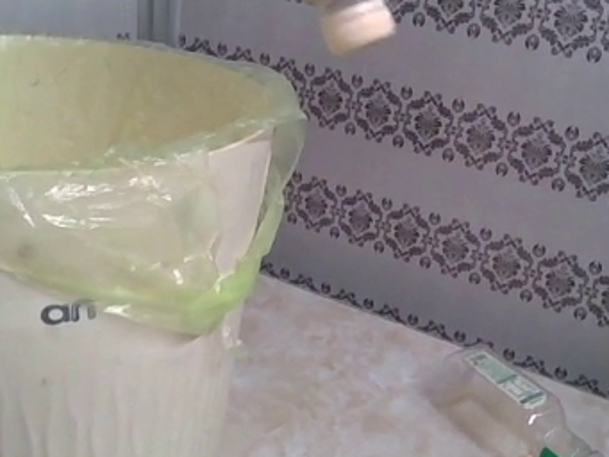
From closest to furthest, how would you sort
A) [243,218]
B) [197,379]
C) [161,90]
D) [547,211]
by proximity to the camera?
[243,218] → [197,379] → [161,90] → [547,211]

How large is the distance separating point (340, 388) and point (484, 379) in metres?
0.135

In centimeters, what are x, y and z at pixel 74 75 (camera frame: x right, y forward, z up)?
(-16.9, 52.2, 11.2)

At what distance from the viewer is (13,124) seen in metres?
0.524

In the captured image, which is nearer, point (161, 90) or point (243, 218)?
point (243, 218)

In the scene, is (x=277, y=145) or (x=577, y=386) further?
(x=577, y=386)

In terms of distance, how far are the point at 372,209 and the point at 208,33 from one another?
29.4 centimetres

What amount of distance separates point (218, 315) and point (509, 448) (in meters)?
0.358

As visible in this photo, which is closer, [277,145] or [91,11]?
[277,145]

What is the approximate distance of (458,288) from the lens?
31.73 inches

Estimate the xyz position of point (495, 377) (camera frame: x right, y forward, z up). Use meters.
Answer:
(0.165, 0.599, -0.128)

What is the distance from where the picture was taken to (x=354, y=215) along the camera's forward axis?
2.762 ft

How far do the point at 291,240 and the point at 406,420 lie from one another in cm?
33.3

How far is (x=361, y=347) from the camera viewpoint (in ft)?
2.363

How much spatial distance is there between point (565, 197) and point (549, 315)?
0.447ft

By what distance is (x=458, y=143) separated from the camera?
752 millimetres

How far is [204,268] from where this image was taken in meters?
0.331

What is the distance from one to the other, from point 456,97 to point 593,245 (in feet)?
0.688

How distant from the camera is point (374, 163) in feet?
2.649

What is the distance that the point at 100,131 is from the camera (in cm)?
53.4

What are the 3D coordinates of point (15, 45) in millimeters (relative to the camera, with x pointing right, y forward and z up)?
(-206, 506, 130)

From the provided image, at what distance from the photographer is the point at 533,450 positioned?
1.859ft

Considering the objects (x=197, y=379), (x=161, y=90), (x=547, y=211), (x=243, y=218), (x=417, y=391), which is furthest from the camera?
(x=547, y=211)
